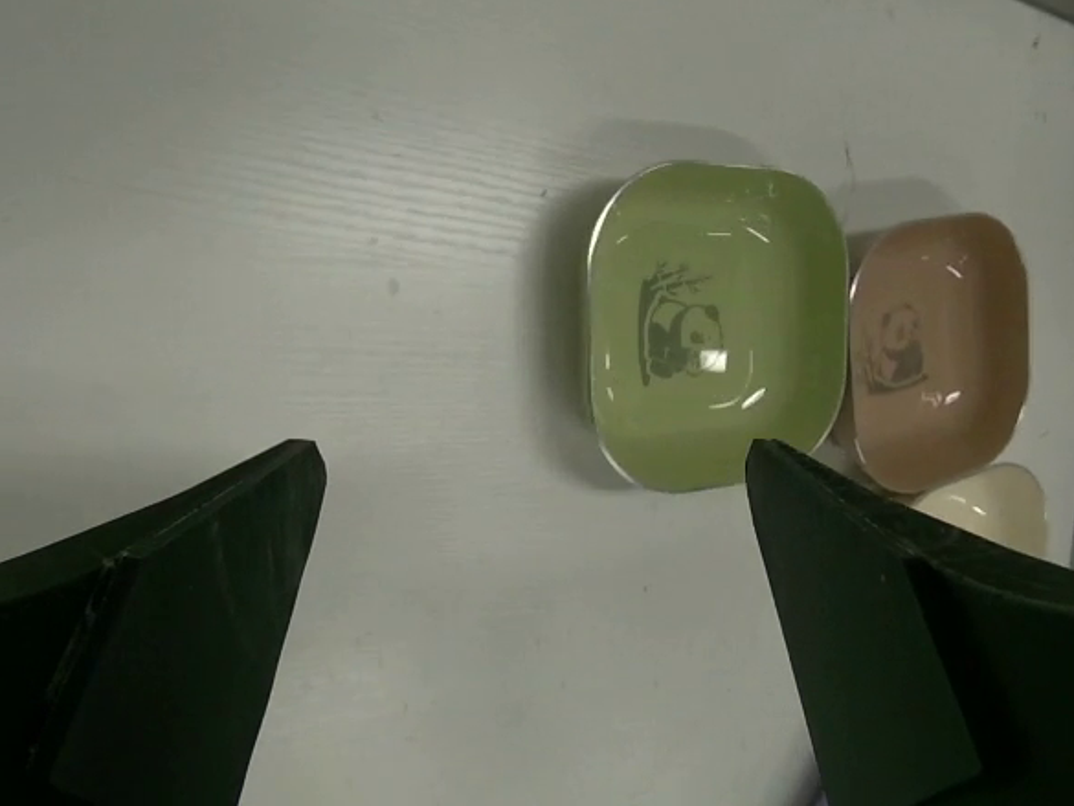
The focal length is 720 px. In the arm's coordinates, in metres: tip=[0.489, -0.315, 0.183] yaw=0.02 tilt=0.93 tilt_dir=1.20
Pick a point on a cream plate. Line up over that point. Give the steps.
Cream plate: at (994, 503)
Going straight down, the gripper lands at: (370, 396)
Gap right in the picture ≈ 0.374 m
Gap up in the picture ≈ -0.082 m
Picture right, in the arm's axes = (cos(yaw), sin(yaw)) = (cos(0.02), sin(0.02)) = (1.000, 0.020)
Picture up, in the arm's axes = (-sin(yaw), cos(yaw)) = (-0.020, 1.000)
Move = gap right × picture right + gap up × picture up = 0.374 × (1.000, 0.020) + (-0.082) × (-0.020, 1.000) = (0.376, -0.075) m
Goal = tip + move = (0.489, -0.315) + (0.376, -0.075) = (0.865, -0.390) m
Distance to move = √(0.376² + (-0.075)²) = 0.383 m
Lined up before moving (within 0.02 m)? 0.383 ≥ 0.02, so no
